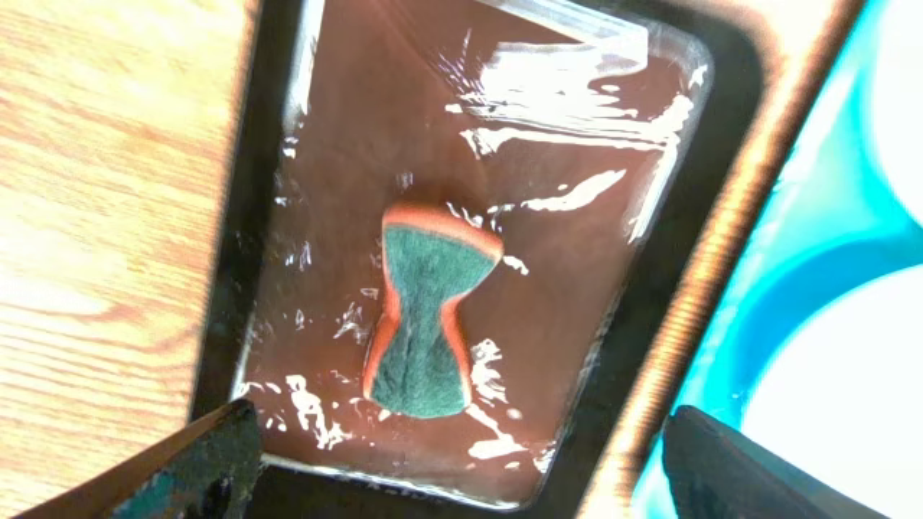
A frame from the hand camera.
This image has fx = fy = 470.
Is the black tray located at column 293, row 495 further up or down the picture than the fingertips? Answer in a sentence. The black tray located at column 293, row 495 is further down in the picture.
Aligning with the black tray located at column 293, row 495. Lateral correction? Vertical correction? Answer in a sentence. Before approaching the black tray, the arm must first move 8.8 cm left and 14.5 cm down.
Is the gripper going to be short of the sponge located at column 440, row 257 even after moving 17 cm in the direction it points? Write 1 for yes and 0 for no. 0
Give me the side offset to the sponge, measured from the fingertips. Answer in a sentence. The arm's lateral step to align the jaws with the sponge is 0.9 cm left.
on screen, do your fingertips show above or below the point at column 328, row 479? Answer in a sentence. In the picture, the fingertips are above the point at column 328, row 479.
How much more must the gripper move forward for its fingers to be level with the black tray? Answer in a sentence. Projected onto the approach axis, the distance from the fingertips to the black tray comes to 9.3 cm.
